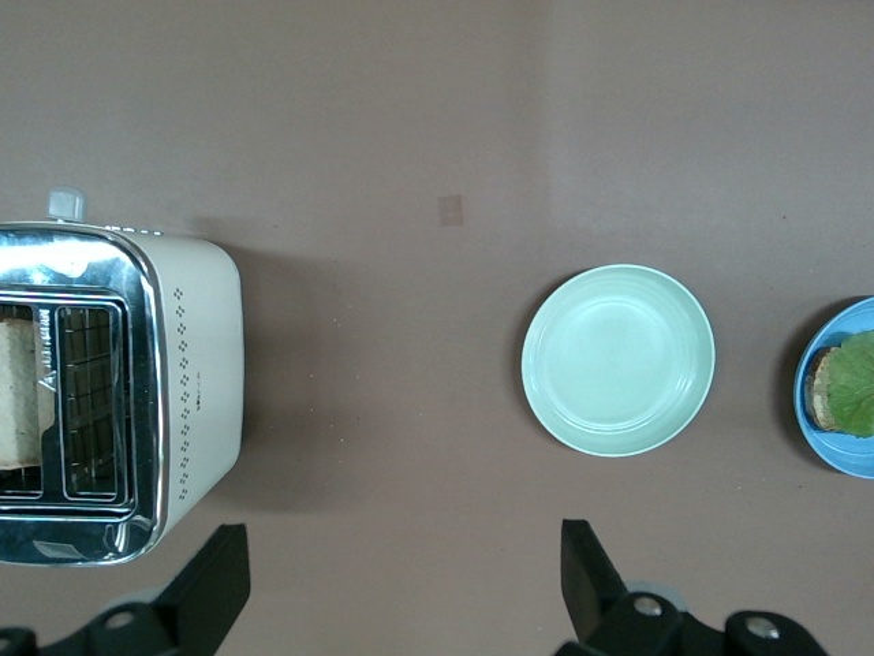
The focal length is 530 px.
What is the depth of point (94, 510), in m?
0.38
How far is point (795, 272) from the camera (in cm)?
55.4
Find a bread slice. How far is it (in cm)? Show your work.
Pixel: (817, 379)
Edges: (821, 349), (821, 428)
Span in pixels = 428 - 349 = 79 px
Actual span ≈ 8.4 cm
Depth = focal length * actual span / span in pixels = 530 * 8.4 / 79 = 56.4 cm
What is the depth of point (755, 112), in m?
0.53
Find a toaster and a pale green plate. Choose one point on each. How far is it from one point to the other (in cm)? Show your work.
Toaster: at (123, 317), depth ≈ 36.0 cm
Pale green plate: at (617, 351), depth ≈ 55.3 cm
Gap across the image ≈ 40.4 cm
Depth gap = 55.3 - 36.0 = 19.3 cm
Total distance = sqrt(gap across the image^2 + depth gap^2) = sqrt(40.4^2 + 19.3^2) = 44.8 cm
